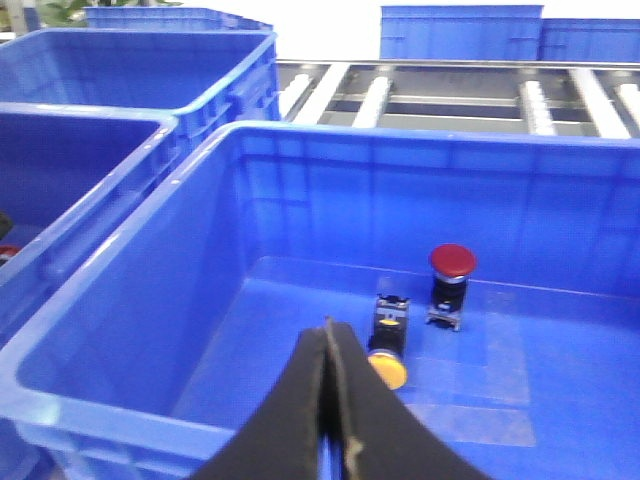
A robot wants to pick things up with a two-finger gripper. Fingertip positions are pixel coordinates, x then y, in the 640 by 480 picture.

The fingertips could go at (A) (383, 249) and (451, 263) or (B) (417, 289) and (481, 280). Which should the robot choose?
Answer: B

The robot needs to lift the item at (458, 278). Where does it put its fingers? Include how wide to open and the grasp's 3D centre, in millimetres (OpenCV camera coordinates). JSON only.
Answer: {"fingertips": [[415, 277], [484, 289]], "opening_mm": 60, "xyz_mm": [117, 48, 438]}

